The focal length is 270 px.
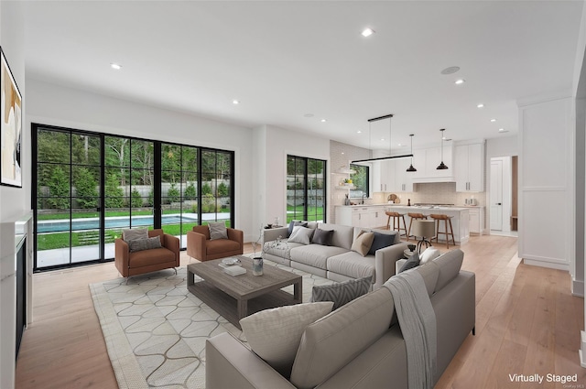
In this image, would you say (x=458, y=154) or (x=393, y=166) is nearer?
(x=458, y=154)

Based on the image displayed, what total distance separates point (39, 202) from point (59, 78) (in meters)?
1.96

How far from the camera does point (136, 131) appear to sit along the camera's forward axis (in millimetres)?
5094

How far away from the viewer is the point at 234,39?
299 cm

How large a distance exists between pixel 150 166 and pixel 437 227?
705 centimetres

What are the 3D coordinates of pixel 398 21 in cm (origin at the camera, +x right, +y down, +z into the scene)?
(104, -170, 263)

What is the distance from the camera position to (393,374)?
1.32 meters

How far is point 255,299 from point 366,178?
8374 millimetres

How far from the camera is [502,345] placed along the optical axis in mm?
2322

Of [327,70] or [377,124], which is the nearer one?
[327,70]

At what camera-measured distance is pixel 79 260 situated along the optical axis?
465 centimetres

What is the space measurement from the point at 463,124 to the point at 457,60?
3672 mm

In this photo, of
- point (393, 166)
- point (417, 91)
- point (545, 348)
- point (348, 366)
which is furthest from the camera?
point (393, 166)

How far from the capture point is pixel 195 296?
3305mm

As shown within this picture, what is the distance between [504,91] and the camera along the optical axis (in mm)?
4383

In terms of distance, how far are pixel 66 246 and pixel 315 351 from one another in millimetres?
5205

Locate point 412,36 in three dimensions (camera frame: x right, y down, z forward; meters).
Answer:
(1.28, -1.70, 2.87)

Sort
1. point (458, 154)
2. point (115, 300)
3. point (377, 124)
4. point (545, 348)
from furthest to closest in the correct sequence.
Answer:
point (458, 154) > point (377, 124) > point (115, 300) > point (545, 348)

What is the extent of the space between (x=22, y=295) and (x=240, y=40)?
131 inches

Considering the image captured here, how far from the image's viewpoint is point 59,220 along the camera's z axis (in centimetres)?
441

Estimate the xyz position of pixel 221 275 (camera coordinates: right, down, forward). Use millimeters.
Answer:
(-836, 937, 3109)

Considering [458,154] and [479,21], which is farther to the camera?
[458,154]

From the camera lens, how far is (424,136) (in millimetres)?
7887
